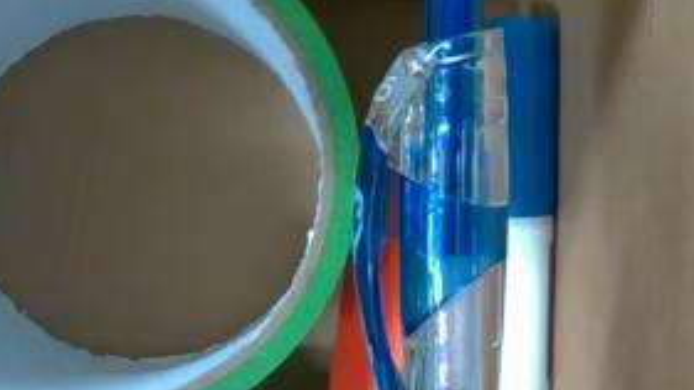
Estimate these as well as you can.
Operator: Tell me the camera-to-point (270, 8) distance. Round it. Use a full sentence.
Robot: In this image, the depth of point (270, 8) is roughly 5 inches.
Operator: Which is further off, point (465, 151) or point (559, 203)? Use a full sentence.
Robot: Of the two, point (465, 151) and point (559, 203), the farther is point (559, 203).
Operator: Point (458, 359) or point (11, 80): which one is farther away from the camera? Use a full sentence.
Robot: When point (458, 359) and point (11, 80) are compared by camera distance, the farther is point (11, 80).
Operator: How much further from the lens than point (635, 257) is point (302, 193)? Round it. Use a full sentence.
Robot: The difference in camera distance, point (302, 193) minus point (635, 257), is 3 inches.
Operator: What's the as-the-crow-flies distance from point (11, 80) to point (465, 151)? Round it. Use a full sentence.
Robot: The real-world distance between point (11, 80) and point (465, 151) is approximately 5 inches.
